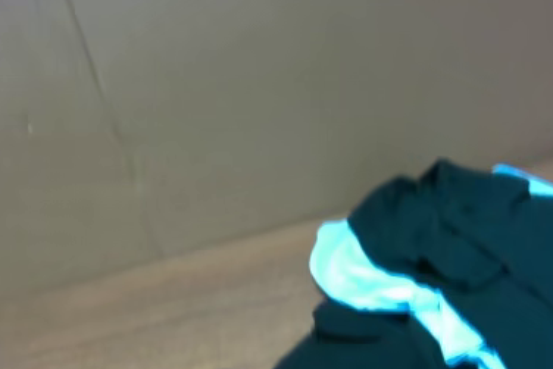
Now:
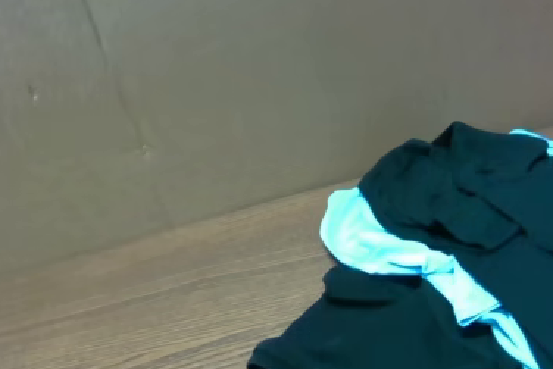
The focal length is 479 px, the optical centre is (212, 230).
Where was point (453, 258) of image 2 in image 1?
[439, 294]
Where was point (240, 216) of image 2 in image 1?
[231, 248]
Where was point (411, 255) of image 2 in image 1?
[398, 291]
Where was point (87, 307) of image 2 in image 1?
[77, 339]
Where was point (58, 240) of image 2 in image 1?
[48, 269]
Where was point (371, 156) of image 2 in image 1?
[359, 190]
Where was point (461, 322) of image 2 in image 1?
[448, 361]
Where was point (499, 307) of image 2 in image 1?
[484, 346]
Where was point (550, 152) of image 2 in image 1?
[532, 191]
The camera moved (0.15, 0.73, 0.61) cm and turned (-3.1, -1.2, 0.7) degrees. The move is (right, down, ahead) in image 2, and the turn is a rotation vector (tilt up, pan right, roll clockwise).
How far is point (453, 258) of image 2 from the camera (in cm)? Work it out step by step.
Match in image 1: (439, 294)
Lens distortion: small
Corrected for the turn = (439, 294) rotated by (3.1, 1.2, -0.7) degrees = (451, 265)
Shift in y = 265 - 258 = 7 px, too small to triangulate
Depth ≈ 35.7 cm
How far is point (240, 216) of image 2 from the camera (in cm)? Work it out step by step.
Match in image 1: (231, 248)
Lens distortion: small
Corrected for the turn = (231, 248) rotated by (3.1, 1.2, -0.7) degrees = (241, 222)
Shift in y = 222 - 216 = 6 px, too small to triangulate
Depth ≈ 61.5 cm
